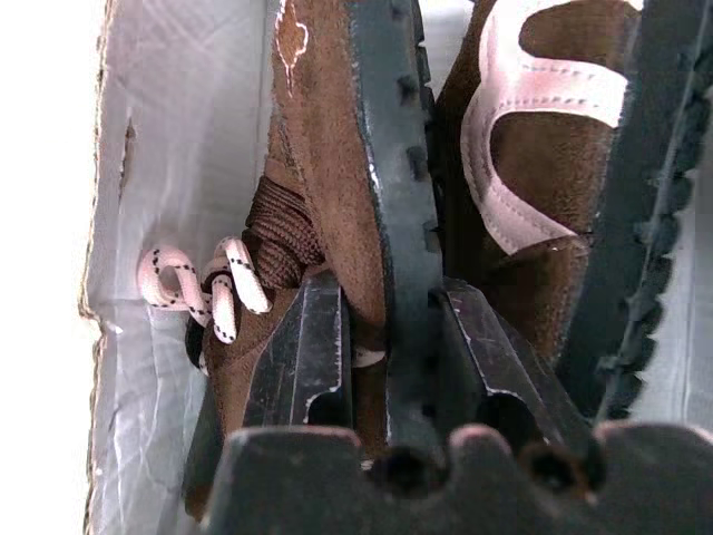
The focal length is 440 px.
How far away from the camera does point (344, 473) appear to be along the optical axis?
0.171ft

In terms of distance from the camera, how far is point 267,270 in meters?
0.110

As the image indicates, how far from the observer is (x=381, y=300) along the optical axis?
0.272ft

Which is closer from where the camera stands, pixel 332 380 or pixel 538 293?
pixel 332 380

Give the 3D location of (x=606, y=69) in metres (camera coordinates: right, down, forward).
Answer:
(0.055, -0.043, 0.094)

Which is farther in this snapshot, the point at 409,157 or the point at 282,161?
the point at 282,161

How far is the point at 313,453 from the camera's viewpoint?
54 mm

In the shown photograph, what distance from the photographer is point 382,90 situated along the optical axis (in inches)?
3.14

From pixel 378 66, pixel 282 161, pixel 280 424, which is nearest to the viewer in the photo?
pixel 280 424

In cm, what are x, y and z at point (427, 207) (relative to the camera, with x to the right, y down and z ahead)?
(1.4, -1.1, 8.3)

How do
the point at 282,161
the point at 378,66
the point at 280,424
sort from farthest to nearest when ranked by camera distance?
the point at 282,161
the point at 378,66
the point at 280,424

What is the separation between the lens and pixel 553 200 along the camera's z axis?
98 millimetres

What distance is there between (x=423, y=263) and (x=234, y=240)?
0.168 feet

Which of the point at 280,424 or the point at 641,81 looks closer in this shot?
the point at 280,424

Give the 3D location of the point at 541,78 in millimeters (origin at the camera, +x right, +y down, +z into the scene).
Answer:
(44, -43, 100)

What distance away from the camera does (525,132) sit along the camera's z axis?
102 millimetres

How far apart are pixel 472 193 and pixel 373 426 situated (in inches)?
2.50

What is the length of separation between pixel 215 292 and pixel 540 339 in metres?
0.078

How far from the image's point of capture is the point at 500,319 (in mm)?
78

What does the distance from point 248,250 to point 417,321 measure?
0.162 feet

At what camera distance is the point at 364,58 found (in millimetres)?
79

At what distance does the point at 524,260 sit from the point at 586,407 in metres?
0.036
